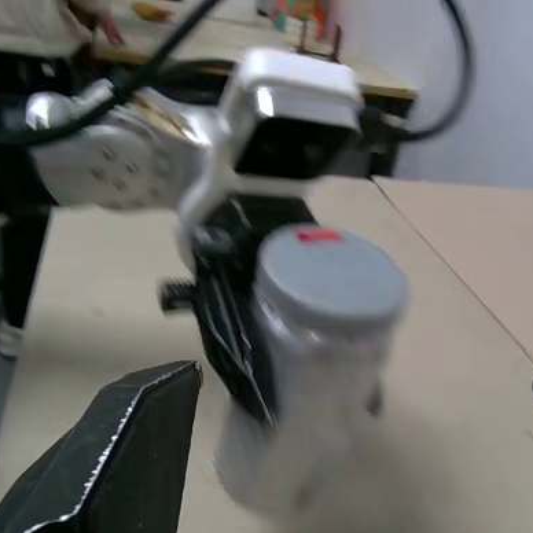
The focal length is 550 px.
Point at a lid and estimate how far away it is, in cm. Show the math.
Location: (323, 276)
Edge pixels: (258, 264), (407, 297)
Size in pixels = √((407 − 258)² + (297 − 264)²) = 153 px
Physical size ≈ 4.9 cm
Distance = focal length × physical size / size in pixels = 550 × 4.9 / 153 = 17.6 cm
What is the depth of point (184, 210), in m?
0.247
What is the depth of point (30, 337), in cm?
35.7
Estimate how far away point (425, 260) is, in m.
0.573
